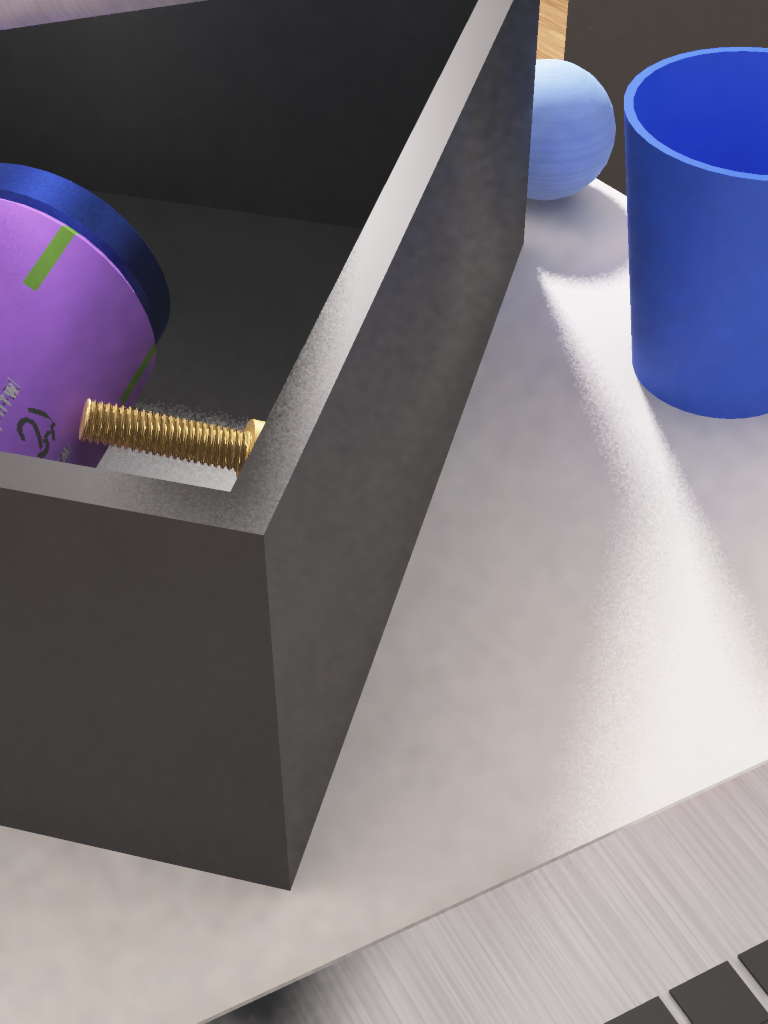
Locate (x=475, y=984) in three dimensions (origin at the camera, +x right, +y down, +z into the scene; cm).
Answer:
(2.1, 10.6, 35.2)

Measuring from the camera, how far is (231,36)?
1.838 ft

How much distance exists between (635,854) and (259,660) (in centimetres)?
11.2

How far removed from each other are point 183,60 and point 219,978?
0.344 metres

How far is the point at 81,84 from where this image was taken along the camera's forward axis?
590 mm

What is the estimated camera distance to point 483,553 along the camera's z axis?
1.548 ft

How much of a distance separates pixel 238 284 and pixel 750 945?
12.32 inches

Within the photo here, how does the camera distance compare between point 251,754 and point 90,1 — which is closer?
point 251,754

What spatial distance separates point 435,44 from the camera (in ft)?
1.778

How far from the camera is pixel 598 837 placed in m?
0.383

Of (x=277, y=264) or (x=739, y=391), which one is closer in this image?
(x=739, y=391)

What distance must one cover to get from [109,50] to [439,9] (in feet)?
0.420

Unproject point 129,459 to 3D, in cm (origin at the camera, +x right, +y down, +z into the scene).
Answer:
(-8.1, -1.7, 50.0)

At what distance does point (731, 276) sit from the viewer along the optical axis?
47.3 cm

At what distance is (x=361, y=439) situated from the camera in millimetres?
375

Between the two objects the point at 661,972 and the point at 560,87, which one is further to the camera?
the point at 560,87

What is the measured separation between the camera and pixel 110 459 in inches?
19.68
